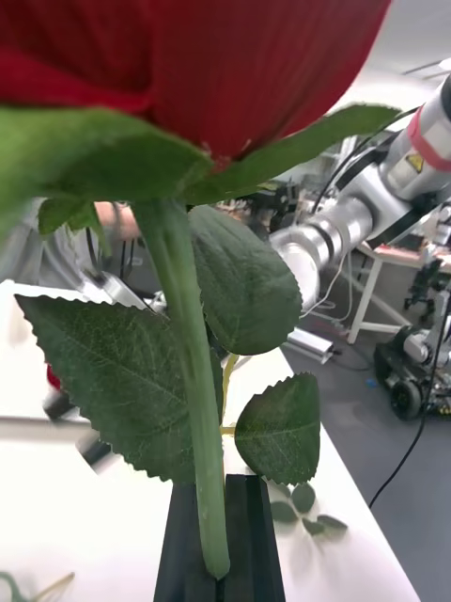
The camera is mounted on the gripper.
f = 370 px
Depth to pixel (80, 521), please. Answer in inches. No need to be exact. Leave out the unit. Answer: 17
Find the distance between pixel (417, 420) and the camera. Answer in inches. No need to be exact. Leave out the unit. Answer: 81
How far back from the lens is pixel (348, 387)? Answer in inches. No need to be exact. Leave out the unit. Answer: 88
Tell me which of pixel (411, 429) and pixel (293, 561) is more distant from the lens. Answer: pixel (411, 429)
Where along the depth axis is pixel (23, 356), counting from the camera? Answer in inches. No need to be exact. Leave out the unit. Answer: 27
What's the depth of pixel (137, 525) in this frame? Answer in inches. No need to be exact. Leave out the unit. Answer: 17
